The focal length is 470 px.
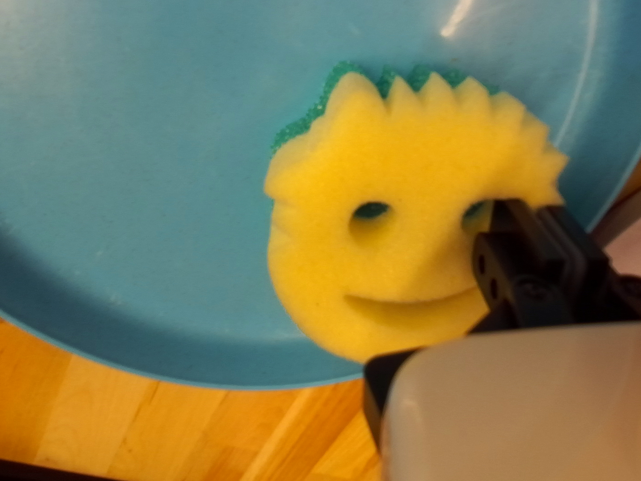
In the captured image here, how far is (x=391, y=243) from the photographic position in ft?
0.489

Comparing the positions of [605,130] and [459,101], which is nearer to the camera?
[459,101]

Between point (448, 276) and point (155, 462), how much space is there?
0.199 metres

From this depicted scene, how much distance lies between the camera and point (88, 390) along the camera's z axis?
0.226 metres

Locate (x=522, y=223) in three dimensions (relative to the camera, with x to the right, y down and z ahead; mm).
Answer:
(56, -5, 130)

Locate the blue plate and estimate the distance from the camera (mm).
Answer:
(131, 205), 173 mm

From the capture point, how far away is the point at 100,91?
153 mm

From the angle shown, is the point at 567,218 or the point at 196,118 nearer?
the point at 567,218

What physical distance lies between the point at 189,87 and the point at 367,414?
0.378 feet

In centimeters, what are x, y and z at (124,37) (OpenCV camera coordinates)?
(-6.0, -6.2, 14.5)

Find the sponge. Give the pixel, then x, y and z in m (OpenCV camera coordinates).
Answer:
(408,241), at (0.028, 0.000, 0.149)

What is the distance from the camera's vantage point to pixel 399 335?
0.164 meters

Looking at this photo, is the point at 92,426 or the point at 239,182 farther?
the point at 92,426

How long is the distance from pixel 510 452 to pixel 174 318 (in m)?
0.162

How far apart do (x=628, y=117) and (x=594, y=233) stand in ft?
0.171

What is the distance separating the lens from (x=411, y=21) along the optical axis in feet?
0.492

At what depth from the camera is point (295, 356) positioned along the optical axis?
0.204m

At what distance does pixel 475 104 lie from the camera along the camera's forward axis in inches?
5.18

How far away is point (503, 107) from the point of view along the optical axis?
134 millimetres
